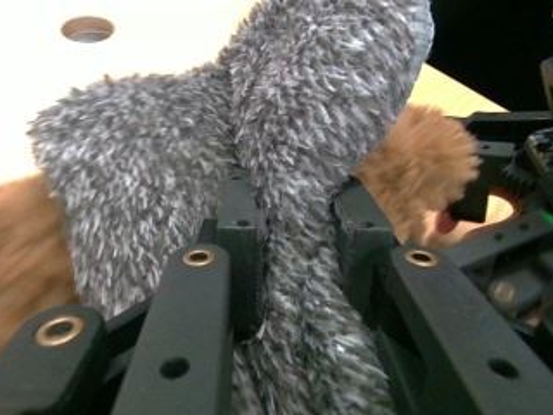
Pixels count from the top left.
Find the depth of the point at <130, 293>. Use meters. 0.097
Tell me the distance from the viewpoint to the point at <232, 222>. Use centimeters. 8.4
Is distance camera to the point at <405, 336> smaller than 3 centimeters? No
